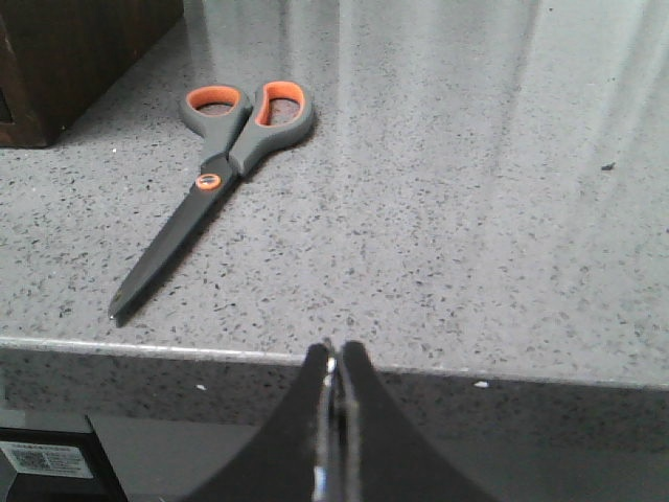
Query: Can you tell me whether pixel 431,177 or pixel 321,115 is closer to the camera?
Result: pixel 431,177
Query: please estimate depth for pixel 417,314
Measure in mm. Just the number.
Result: 184
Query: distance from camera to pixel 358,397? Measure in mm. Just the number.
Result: 87
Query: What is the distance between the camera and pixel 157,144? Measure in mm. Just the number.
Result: 277
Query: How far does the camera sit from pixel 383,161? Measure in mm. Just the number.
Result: 268
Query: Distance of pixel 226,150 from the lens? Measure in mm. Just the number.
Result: 257
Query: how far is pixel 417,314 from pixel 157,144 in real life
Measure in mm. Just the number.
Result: 175
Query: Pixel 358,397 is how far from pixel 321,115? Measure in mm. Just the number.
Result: 245
